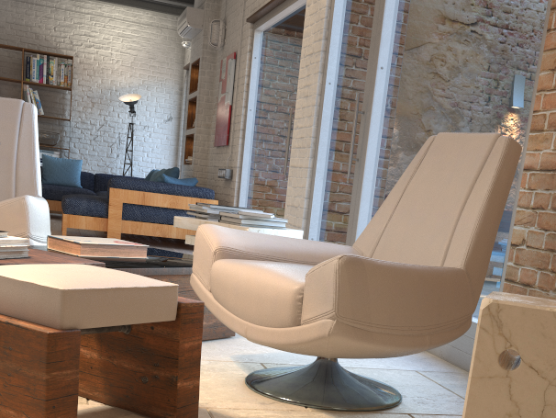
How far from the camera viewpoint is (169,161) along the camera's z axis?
42.6ft

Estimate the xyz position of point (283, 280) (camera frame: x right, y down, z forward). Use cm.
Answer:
(1, 22, 253)

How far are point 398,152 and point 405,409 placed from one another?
231cm

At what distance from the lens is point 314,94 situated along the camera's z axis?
620 centimetres

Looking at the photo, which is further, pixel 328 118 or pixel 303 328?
pixel 328 118

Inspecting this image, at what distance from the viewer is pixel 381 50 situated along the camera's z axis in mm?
5108

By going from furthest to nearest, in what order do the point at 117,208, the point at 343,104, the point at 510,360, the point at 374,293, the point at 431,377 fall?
the point at 117,208 → the point at 343,104 → the point at 431,377 → the point at 374,293 → the point at 510,360

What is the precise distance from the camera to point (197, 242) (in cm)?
309

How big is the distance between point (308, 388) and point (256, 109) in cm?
595

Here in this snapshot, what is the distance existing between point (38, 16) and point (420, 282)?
1105 centimetres

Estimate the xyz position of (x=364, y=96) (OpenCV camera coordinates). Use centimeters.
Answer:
(55, -68, 526)

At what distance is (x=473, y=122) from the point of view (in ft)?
12.9

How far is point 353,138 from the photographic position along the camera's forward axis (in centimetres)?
521

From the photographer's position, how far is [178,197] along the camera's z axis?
8308mm

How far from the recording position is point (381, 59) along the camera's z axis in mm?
5110

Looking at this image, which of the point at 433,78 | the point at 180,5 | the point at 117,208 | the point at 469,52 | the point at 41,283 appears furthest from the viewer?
the point at 180,5

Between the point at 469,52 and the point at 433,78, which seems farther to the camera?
the point at 433,78

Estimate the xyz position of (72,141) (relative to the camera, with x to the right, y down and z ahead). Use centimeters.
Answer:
(-303, -93, 1262)

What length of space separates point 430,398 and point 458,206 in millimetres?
714

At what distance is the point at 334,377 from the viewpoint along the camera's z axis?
2793 millimetres

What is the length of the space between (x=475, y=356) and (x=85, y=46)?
1166cm

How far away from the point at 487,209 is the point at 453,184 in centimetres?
23

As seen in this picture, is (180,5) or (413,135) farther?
(180,5)
